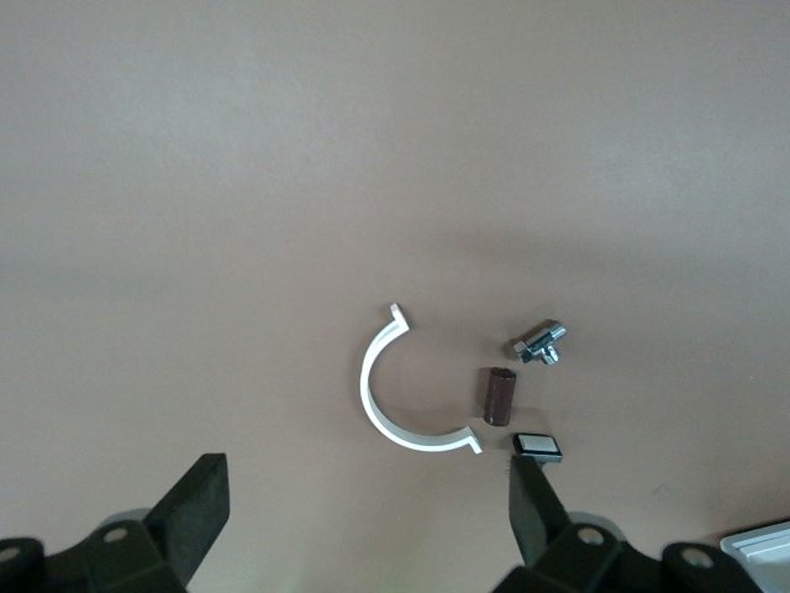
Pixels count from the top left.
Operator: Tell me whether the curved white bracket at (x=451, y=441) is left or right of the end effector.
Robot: right
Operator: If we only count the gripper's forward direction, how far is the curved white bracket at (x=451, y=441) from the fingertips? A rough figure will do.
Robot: 38 centimeters
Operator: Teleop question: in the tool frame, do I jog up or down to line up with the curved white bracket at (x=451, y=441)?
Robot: down
